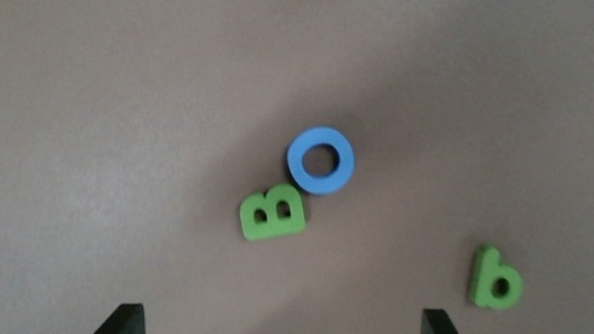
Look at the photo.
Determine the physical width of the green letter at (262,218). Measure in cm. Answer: About 2.2 centimeters across.
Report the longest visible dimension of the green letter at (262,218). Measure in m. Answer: It's 0.031 meters long.
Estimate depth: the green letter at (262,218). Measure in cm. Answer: 24.0 centimeters from the camera.
